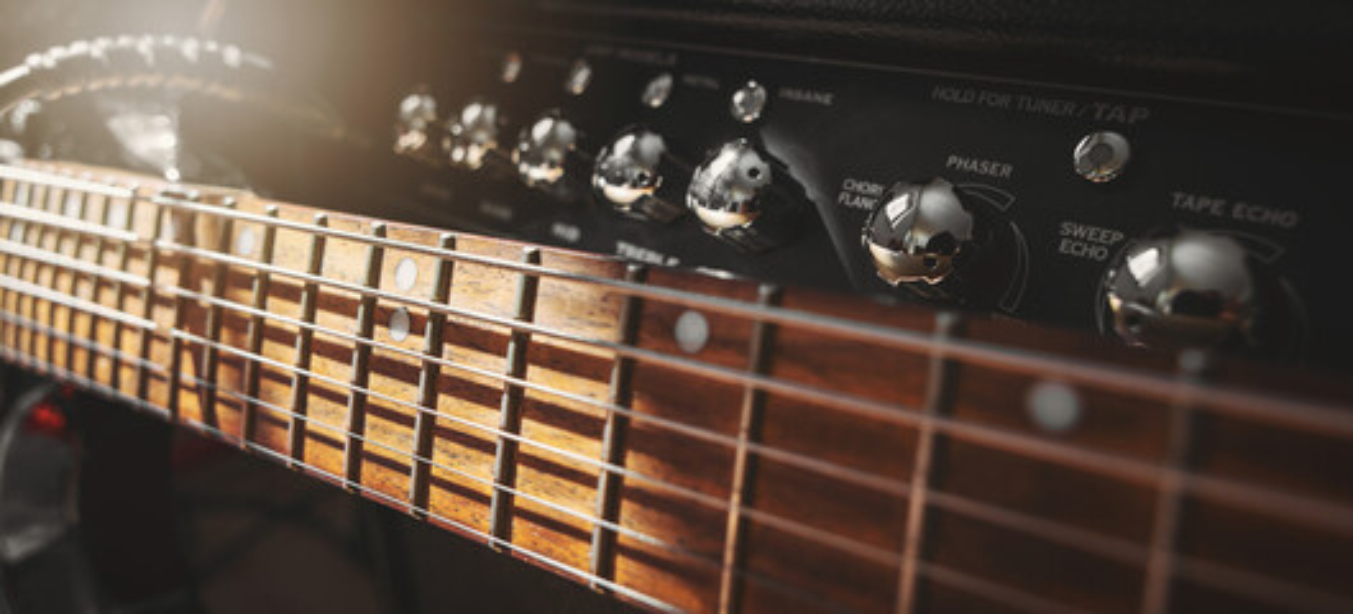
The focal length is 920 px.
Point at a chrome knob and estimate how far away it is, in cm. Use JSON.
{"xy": [1182, 290], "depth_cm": 11.5}
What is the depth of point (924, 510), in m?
0.107
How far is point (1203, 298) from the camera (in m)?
0.114
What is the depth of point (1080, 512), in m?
0.099
